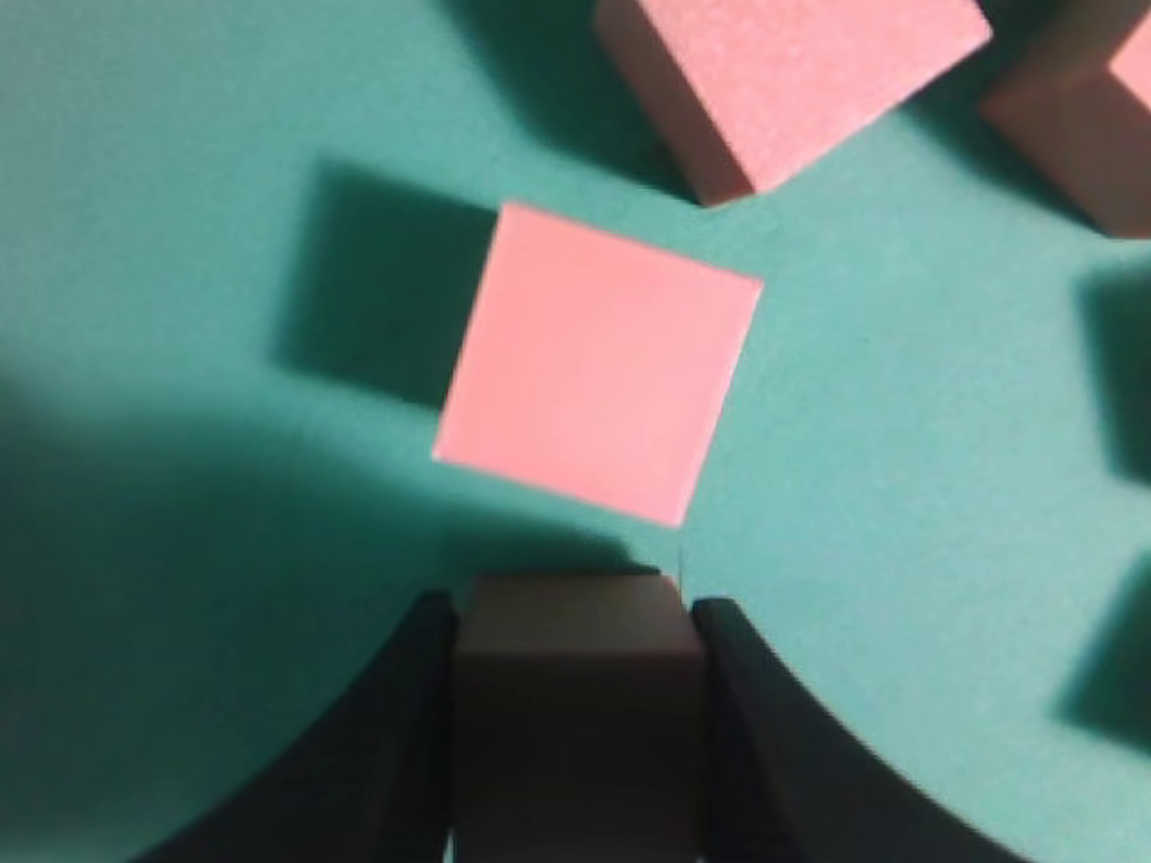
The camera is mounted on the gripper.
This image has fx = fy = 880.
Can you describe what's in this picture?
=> A few pink blocks sit on a teal surface, with dark gripper jaws reaching in from the bottom edge.
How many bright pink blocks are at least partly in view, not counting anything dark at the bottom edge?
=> Three
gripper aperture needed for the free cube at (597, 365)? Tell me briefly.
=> The estimated width of the free cube at (597, 365) is 3.0 cm.
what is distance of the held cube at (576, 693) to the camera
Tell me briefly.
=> Looking through the camera, the held cube at (576, 693) is about 9.5 cm away.
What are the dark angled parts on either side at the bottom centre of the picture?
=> Gripper jaws
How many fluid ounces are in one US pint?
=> 16 fluid ounces
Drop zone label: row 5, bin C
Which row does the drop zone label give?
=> The label gives row 5.
